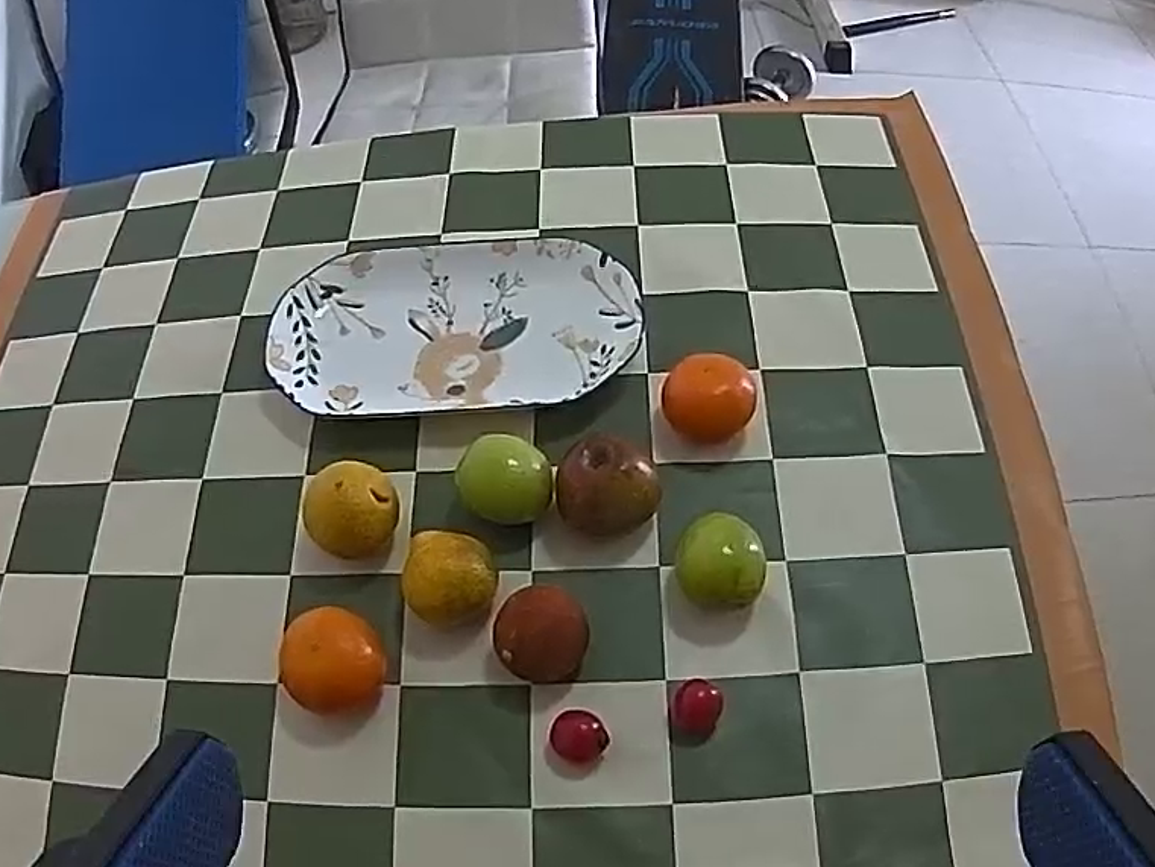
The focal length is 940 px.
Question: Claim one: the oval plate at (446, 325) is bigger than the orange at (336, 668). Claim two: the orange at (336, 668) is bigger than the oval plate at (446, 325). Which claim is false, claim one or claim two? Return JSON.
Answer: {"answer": "claim two"}

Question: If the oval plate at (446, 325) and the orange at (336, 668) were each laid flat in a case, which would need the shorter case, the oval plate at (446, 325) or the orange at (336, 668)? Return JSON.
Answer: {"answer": "the orange"}

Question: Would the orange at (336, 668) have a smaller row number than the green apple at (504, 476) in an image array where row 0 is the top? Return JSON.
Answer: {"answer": "no"}

